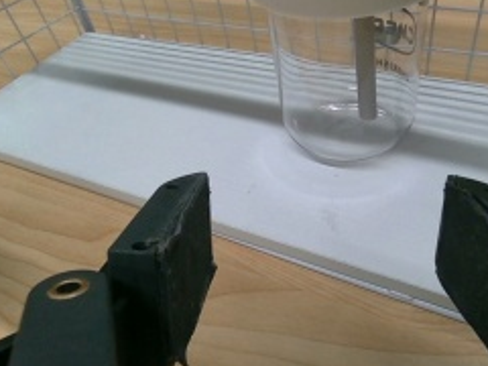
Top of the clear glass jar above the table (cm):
9.7
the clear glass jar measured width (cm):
6.4
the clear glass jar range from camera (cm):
19.4
